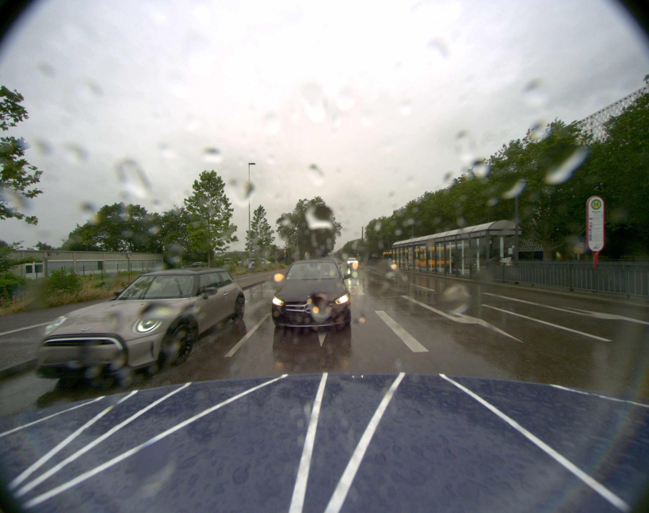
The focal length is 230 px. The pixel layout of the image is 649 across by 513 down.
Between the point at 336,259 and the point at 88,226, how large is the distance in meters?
67.0

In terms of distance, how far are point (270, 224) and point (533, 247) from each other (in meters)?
72.5

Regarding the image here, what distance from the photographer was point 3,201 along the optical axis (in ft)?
22.8

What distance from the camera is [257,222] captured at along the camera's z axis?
97.7 ft

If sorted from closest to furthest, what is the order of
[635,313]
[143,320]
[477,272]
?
[143,320], [635,313], [477,272]

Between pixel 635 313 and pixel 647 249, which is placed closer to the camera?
pixel 635 313

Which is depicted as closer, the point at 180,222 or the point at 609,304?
the point at 609,304

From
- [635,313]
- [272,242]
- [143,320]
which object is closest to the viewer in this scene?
[143,320]

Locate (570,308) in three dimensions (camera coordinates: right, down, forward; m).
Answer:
(7.16, 1.44, 6.68)

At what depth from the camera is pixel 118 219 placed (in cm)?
6171

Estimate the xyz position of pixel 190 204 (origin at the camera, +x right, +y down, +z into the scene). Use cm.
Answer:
(-1080, -432, 1818)

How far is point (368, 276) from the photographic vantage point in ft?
63.9

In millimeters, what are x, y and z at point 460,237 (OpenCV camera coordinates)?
(8307, -1348, 14073)

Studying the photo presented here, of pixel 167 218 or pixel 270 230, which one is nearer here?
pixel 270 230

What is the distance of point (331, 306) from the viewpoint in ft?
15.4

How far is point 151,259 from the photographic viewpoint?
51.2 metres

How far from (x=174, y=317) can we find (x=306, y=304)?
2.25 m

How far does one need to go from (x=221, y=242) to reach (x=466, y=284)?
16.9 m

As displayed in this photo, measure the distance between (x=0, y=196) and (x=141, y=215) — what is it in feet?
202

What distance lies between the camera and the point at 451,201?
42111 mm

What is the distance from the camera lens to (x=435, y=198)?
5519cm

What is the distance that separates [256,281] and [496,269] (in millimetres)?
14434

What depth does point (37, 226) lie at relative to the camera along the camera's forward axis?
25.0 feet
